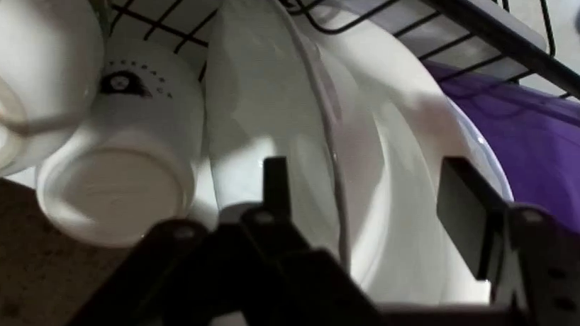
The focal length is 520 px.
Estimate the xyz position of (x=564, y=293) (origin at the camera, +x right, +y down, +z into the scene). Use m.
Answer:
(0.047, 0.022, 0.094)

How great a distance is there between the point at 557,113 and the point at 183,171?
0.586 ft

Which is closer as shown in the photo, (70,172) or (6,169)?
(6,169)

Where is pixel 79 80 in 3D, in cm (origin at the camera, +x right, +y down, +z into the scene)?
(-8.3, -3.2, 19.9)

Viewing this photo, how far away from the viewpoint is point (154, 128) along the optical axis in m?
0.264

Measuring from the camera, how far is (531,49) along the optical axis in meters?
0.242

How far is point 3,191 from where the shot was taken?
0.324 meters

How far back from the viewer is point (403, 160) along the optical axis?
0.223 meters

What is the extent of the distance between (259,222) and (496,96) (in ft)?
0.605

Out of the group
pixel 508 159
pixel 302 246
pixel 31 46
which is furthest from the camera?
pixel 508 159

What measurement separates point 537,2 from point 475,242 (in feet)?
1.684

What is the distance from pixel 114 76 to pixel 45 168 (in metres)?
0.066

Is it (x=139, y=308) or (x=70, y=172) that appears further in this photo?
(x=70, y=172)

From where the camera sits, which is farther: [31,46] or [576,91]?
[576,91]

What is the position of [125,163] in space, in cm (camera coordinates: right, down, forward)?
(-8.0, 0.0, 24.9)

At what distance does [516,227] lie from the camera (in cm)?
12.3

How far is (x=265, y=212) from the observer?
0.418 feet

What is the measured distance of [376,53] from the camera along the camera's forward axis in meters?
0.229

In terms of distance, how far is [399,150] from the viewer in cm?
22.4

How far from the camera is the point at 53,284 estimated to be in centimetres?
33.7

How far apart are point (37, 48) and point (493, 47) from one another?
0.193 metres

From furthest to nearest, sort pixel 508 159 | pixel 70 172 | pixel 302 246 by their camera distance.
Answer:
pixel 508 159
pixel 70 172
pixel 302 246

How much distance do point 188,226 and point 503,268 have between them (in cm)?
7.1
